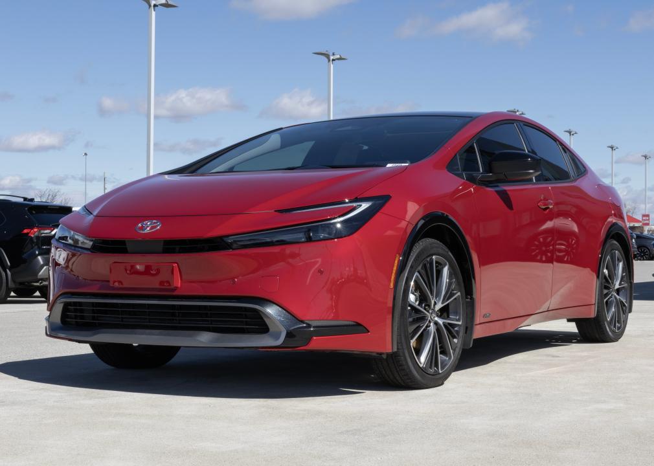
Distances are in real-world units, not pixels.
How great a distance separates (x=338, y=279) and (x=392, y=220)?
0.45 meters

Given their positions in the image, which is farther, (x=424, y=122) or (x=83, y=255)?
(x=424, y=122)

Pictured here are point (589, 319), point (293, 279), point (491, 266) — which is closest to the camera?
point (293, 279)

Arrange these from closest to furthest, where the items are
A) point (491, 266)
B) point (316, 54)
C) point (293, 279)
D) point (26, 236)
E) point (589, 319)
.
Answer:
1. point (293, 279)
2. point (491, 266)
3. point (589, 319)
4. point (26, 236)
5. point (316, 54)

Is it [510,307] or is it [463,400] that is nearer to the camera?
[463,400]

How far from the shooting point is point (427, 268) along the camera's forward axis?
5.23 metres

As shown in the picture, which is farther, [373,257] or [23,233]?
[23,233]

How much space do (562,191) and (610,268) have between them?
1203 millimetres

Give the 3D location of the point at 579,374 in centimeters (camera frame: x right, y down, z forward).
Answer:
(152, 85, 587)

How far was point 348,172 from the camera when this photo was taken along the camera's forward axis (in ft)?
16.8

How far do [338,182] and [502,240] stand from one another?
4.52 ft

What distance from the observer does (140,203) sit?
202 inches

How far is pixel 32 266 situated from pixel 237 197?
9.17 metres

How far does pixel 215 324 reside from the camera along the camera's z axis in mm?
4762

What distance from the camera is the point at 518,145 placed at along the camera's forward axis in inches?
262

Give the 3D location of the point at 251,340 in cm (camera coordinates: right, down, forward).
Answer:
(-36, 51, 466)

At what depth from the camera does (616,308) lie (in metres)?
7.68

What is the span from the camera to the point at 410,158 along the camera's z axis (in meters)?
5.47

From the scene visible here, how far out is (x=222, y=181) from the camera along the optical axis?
5.30 m

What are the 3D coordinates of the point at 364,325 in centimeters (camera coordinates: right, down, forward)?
(18, 45, 476)

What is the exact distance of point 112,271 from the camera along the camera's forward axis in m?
4.89

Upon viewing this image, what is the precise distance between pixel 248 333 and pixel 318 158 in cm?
149

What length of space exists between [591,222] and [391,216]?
2.76 m
